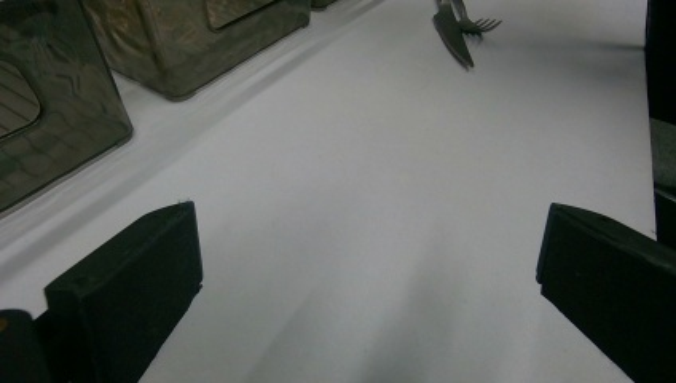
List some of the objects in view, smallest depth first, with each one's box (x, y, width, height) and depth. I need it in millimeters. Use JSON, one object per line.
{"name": "clear plastic container", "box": [0, 0, 132, 212], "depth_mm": 151}
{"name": "clear plastic container", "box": [83, 0, 228, 101], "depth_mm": 190}
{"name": "metal fork", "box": [437, 0, 65, 35], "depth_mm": 310}
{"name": "metal knife", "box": [432, 3, 42, 66], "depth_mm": 315}

